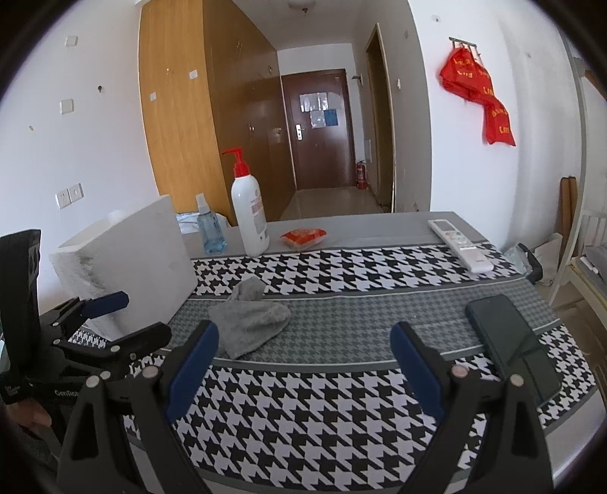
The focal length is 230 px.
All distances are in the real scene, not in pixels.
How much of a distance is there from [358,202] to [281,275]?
9.246 feet

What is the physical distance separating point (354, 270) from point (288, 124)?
3.722m

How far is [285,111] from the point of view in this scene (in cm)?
321.7

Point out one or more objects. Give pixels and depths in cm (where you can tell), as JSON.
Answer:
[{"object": "dark phone", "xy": [512, 342]}, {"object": "blue spray bottle", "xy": [210, 228], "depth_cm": 44.4}, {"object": "orange packet", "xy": [304, 236], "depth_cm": 41.8}, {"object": "white pump bottle", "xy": [249, 217], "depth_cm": 39.1}, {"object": "white remote", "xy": [461, 243], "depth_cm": 33.3}]

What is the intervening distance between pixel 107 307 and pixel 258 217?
29.2 centimetres

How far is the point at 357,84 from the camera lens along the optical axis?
9.351 ft

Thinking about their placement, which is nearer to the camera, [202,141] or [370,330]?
[370,330]

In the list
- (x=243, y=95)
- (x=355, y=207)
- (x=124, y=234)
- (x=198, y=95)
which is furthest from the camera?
(x=355, y=207)

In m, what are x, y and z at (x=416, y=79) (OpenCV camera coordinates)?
(0.677, -1.070, 0.958)

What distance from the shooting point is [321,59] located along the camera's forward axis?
268.9cm

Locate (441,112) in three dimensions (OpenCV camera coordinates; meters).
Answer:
(0.755, -0.800, 0.922)

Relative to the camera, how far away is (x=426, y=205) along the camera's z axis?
127.1 centimetres

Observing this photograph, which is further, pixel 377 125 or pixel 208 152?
pixel 377 125

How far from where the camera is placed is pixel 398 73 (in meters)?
1.196

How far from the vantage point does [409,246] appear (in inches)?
15.19

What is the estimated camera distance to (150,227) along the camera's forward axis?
25.8cm

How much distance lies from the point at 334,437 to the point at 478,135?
1536 mm

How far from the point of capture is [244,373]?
0.701 ft
